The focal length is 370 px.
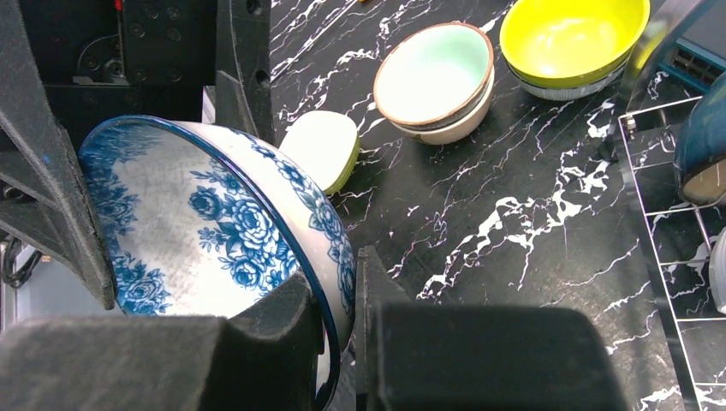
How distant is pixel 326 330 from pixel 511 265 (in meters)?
0.284

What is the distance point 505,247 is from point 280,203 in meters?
0.304

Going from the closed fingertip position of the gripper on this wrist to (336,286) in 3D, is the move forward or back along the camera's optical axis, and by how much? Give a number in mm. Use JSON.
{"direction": "back", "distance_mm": 44}

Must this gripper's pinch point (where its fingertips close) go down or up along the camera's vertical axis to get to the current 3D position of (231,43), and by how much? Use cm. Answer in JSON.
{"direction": "up", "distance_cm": 8.6}

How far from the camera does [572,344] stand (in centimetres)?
3.1

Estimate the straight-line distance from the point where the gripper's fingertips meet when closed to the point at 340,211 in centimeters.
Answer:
30.0

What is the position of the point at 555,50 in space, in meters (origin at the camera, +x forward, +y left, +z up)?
(0.359, -0.187, 0.155)

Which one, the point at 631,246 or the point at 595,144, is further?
the point at 595,144

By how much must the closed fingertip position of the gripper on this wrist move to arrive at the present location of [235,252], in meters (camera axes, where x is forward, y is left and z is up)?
(0.016, 0.049, -0.001)

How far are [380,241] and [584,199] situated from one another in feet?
0.667

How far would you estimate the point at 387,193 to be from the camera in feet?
1.407

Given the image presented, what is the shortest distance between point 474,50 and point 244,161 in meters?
0.327

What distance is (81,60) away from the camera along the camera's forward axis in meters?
0.137

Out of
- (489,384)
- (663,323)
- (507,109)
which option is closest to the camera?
(489,384)

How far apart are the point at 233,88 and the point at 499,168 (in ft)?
0.983

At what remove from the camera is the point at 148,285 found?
0.525 ft

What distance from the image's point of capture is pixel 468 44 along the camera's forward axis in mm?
363

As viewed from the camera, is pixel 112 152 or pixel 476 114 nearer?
pixel 112 152

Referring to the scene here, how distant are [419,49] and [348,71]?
16.0 centimetres

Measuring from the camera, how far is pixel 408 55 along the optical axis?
15.35 inches

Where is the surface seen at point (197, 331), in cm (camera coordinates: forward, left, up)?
(3.6, 1.6, -1.2)

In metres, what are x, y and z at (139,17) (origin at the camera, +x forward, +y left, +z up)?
(0.143, 0.087, 0.075)

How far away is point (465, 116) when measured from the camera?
13.56 inches

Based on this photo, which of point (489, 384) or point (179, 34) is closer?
point (489, 384)

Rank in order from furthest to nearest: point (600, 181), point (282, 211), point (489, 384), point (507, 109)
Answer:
point (507, 109)
point (600, 181)
point (282, 211)
point (489, 384)

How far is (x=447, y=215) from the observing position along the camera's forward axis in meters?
0.390

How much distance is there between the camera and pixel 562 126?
369 mm
